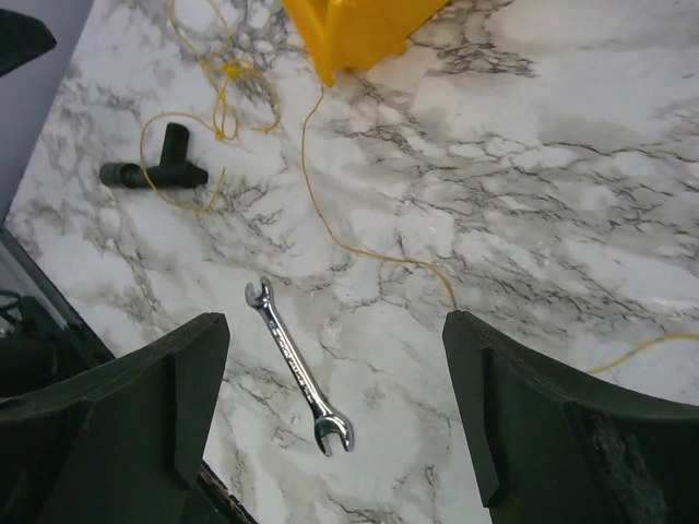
If we only count the gripper's forward direction, how far is the small silver wrench seen at (331, 420) from the fingertips?
Answer:
30 mm
To get my fingers lined up with the small silver wrench seen at (331, 420), which way and how far do I move sideways?
Answer:
9 mm left
At what distance from the camera does the yellow bin seen at (347, 33) appear?
Answer:
277 mm
